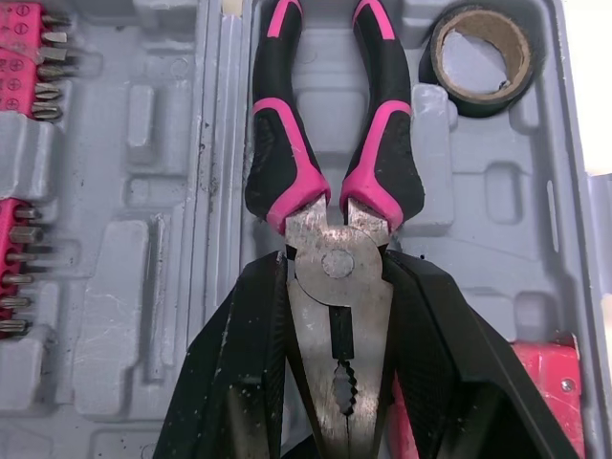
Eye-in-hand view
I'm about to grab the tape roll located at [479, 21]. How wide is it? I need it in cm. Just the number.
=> 4.1
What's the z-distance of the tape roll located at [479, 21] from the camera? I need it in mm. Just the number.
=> 140
